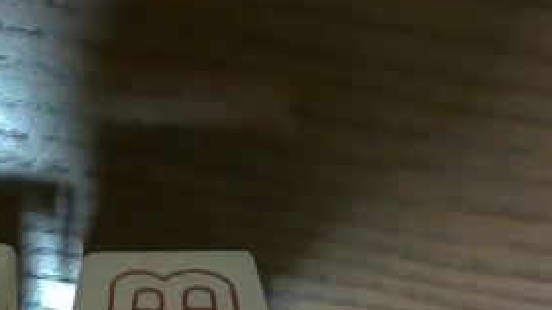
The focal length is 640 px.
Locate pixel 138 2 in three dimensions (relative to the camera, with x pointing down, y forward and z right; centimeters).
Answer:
(-2.2, 9.1, -2.0)

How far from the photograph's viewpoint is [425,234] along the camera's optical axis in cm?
11.4

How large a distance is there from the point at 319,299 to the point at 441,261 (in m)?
0.02

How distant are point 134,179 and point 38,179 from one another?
0.051 feet

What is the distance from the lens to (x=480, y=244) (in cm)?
11.6

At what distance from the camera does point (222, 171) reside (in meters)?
0.10

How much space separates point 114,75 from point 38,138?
0.62 inches

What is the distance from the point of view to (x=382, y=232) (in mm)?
112

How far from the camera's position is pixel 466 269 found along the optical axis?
4.66 inches

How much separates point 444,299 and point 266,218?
0.04m

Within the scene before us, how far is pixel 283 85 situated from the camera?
100 mm

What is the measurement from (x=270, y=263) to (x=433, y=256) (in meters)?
0.03

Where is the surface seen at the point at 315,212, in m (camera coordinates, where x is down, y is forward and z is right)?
(0.010, 0.109, 0.006)

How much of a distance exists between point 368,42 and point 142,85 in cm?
3.4

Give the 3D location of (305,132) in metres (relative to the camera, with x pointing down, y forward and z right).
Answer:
(-0.003, 0.103, 0.004)

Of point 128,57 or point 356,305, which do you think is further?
point 356,305

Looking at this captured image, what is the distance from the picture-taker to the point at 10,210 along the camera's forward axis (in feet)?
0.33

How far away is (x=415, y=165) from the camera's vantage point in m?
0.11

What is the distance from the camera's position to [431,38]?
0.10m

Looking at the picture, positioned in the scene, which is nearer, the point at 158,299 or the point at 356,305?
the point at 158,299

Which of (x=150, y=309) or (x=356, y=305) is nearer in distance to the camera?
(x=150, y=309)
